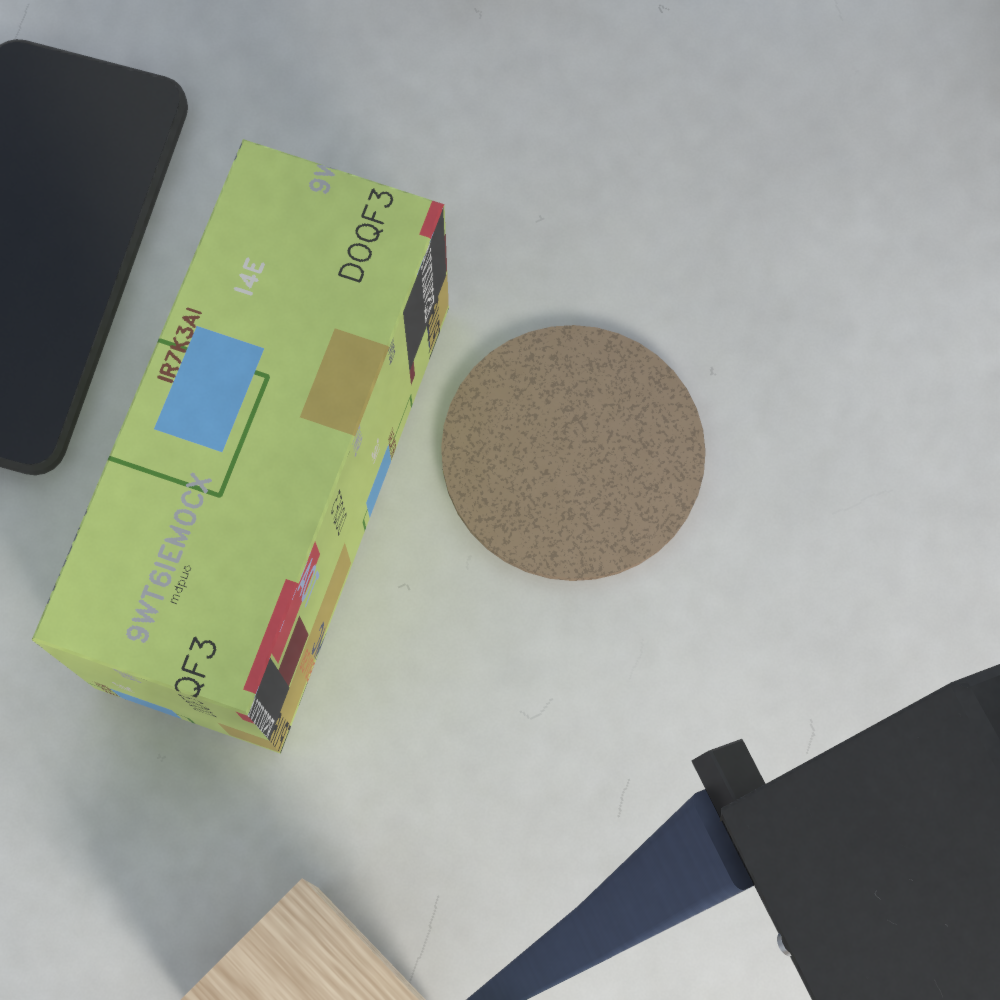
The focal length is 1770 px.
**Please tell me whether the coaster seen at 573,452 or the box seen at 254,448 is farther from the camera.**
coaster

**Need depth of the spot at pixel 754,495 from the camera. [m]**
0.604

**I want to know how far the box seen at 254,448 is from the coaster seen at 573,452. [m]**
0.131

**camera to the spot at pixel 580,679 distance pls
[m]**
0.586

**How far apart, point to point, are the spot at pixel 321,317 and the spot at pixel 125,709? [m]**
0.152

